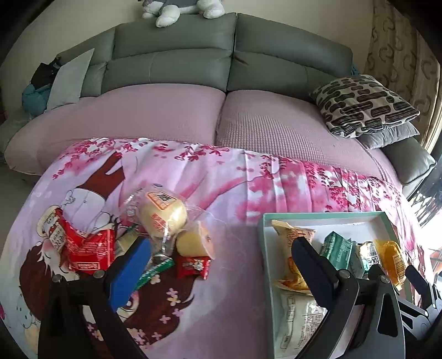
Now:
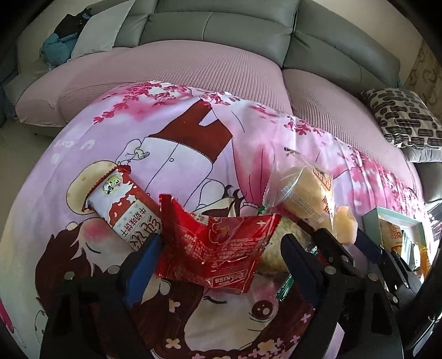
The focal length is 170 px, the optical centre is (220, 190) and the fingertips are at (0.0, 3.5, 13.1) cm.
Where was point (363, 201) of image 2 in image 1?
[264, 209]
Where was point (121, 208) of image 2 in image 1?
[53, 229]
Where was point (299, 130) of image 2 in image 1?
[193, 157]
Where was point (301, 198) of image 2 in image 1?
[141, 218]
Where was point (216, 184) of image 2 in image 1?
[105, 215]
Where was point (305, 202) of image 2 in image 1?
[143, 221]
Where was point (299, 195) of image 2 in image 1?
[140, 216]
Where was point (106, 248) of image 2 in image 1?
[52, 255]
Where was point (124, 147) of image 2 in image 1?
[65, 195]
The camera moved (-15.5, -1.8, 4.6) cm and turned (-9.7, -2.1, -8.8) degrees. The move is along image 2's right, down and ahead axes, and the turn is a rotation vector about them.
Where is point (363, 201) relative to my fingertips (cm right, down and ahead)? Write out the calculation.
Match in image 1: (264, 209)
Lens distortion: too large to triangulate
Depth: about 19.6 cm
Right of the camera: about 22.5 cm
Down from the camera: about 1.7 cm
Offset = (right, down, depth) - fingertips = (22.5, 1.7, 19.6) - (0.0, 3.5, 13.1) = (22.5, -1.8, 6.5) cm
Between the fingers? no
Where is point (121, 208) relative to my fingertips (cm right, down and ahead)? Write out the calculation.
Match in image 1: (53, 229)
Lens distortion: too large to triangulate
Depth: about 11.3 cm
Right of the camera: about -7.5 cm
Down from the camera: about 1.4 cm
Offset = (right, down, depth) - fingertips = (-7.5, 1.4, 11.3) - (0.0, 3.5, 13.1) = (-7.5, -2.1, -1.8) cm
Between the fingers? no
